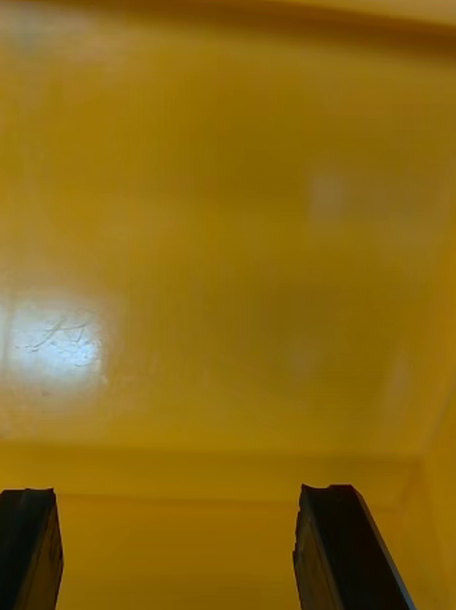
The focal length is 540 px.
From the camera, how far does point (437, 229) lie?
0.248 metres

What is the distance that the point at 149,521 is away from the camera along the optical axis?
0.316 metres

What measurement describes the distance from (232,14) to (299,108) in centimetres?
4.5

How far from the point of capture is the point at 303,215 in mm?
235

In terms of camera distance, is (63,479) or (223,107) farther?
(63,479)

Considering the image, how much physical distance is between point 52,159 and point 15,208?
0.090ft

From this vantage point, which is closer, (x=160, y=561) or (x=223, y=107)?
(x=223, y=107)

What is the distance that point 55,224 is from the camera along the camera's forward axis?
22.2 cm

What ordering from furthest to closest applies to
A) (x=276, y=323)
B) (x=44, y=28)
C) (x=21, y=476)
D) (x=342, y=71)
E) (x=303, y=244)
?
(x=21, y=476)
(x=276, y=323)
(x=303, y=244)
(x=342, y=71)
(x=44, y=28)

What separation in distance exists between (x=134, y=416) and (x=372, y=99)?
19.1 centimetres

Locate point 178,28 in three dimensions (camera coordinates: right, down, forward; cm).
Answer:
(-1.8, -10.1, 18.6)

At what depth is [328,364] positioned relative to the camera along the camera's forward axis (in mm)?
283

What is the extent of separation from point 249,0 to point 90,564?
0.928ft

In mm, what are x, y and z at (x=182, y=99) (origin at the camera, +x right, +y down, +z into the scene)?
(-17, -80, 201)

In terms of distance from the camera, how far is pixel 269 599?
303 mm

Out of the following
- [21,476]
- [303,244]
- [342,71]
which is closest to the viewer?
[342,71]

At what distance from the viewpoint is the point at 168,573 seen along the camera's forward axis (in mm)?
301

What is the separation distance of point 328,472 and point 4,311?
205mm

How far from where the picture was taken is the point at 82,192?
21.6cm

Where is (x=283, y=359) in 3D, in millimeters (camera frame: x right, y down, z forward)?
(27, 27, 278)

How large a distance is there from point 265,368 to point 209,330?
0.126 ft

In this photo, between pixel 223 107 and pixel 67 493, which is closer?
pixel 223 107

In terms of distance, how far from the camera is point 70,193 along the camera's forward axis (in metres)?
0.215
